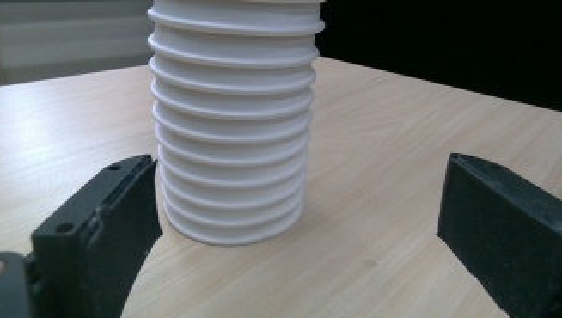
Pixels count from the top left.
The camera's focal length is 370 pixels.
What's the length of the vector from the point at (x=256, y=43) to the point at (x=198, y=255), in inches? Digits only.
4.4
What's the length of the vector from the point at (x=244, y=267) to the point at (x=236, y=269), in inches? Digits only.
0.2
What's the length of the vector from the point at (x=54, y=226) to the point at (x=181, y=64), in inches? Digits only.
4.5
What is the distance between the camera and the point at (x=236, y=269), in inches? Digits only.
7.4
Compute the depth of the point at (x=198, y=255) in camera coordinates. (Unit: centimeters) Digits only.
19.4
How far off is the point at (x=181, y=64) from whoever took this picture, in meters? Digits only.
0.164
